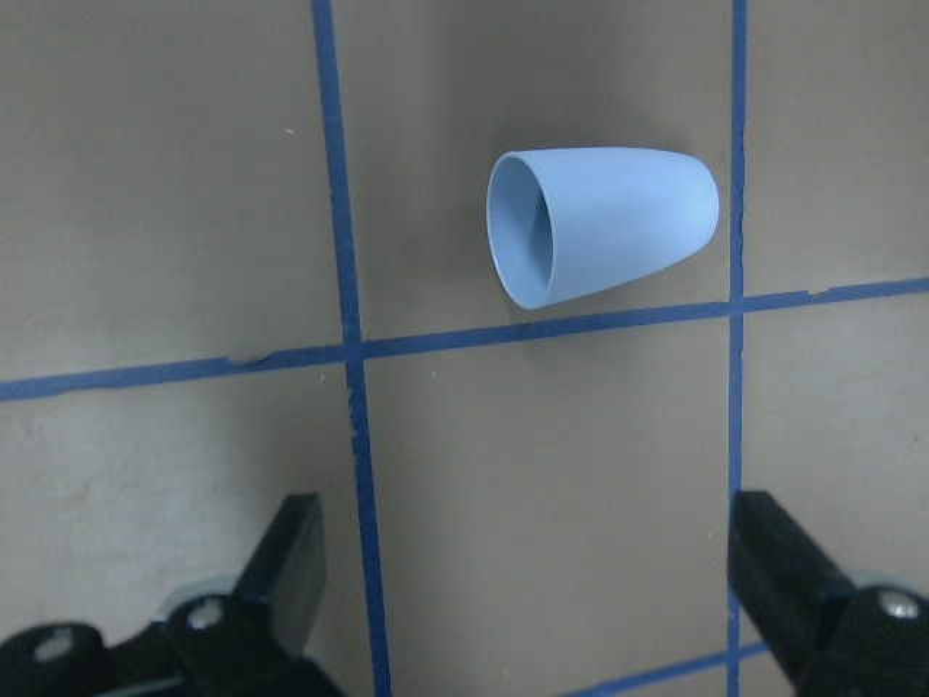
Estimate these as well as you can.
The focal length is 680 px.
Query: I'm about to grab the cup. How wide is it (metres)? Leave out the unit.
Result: 0.070
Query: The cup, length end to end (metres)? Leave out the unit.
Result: 0.121
